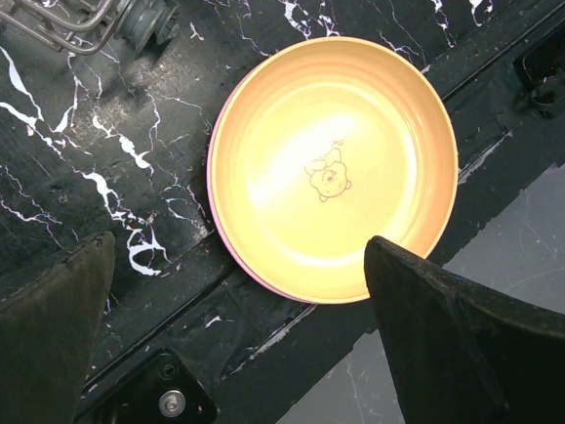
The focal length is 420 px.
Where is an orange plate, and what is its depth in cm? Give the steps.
Pixel: (333, 162)
Edge pixels: (226, 242), (436, 94)
Apparent size = sqrt((436 - 226)^2 + (242 - 94)^2) = 257 px
Actual size ≈ 20.0 cm
Depth = focal length * actual size / apparent size = 420 * 20.0 / 257 = 32.7 cm
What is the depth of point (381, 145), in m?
0.347
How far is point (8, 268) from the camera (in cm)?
28.9
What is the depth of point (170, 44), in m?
0.318
